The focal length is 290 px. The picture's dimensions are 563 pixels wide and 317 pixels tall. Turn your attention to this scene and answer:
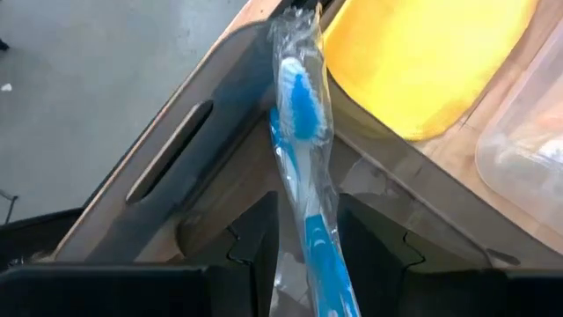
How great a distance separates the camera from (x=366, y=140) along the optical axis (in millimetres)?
173

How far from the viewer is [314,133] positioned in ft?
0.32

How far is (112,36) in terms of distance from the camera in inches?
41.80

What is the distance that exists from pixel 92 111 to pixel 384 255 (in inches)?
49.03

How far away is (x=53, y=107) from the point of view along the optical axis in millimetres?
1066

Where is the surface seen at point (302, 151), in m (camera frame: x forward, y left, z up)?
(0.108, -0.007, 0.004)

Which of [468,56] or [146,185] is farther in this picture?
[468,56]

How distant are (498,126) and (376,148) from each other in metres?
0.07

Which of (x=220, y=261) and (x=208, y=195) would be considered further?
(x=208, y=195)

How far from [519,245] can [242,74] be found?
0.18 m

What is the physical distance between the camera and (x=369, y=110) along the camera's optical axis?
6.64 inches

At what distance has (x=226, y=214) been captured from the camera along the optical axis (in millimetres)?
177

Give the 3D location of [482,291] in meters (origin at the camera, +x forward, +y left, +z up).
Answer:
(0.040, -0.028, -0.018)

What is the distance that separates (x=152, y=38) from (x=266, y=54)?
1.12 metres

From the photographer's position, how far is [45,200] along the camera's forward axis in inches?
41.17

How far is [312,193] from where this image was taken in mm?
118

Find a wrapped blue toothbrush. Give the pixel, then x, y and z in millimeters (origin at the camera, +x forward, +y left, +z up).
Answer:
(302,114), at (95, -6, 15)

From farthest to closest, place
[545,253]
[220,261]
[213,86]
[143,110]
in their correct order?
[143,110] → [545,253] → [213,86] → [220,261]
